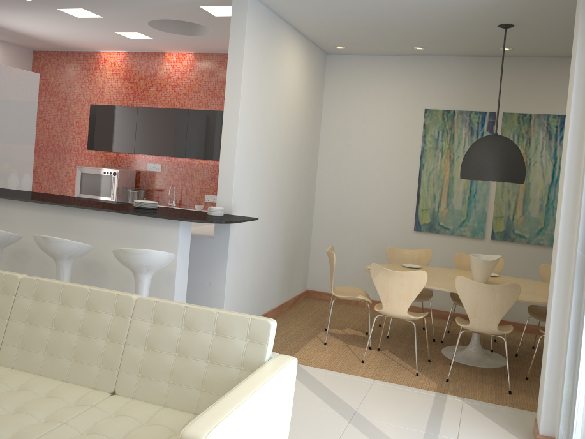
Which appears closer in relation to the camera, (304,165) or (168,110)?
(304,165)

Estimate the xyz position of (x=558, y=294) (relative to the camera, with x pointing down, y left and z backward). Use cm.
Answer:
(48, -170, -362)

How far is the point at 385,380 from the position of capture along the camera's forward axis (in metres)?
4.73

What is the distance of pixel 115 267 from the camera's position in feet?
15.6

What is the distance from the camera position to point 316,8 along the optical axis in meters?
5.23

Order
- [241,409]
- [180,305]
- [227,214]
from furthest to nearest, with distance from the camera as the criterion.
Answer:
[227,214] → [180,305] → [241,409]

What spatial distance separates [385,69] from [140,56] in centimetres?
362

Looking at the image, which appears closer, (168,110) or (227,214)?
(227,214)

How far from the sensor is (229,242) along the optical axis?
5.10m

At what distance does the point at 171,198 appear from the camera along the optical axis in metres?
8.12

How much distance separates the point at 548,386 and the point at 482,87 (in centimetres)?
400

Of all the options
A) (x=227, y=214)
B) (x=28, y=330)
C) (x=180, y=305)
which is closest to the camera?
(x=180, y=305)

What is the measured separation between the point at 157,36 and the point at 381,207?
358cm

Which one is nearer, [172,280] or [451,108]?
[172,280]

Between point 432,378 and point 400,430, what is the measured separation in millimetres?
1134

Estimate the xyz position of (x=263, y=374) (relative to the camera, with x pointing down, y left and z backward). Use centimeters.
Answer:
(69, 13, -257)

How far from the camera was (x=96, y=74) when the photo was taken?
8442 millimetres

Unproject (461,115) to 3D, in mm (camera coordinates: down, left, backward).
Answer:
(-1251, -2029, -6697)

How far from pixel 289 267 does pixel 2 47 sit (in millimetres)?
5516

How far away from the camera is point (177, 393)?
2.84 meters

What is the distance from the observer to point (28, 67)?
8.79 m

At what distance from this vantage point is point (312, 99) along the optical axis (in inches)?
270

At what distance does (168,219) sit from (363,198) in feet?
10.9
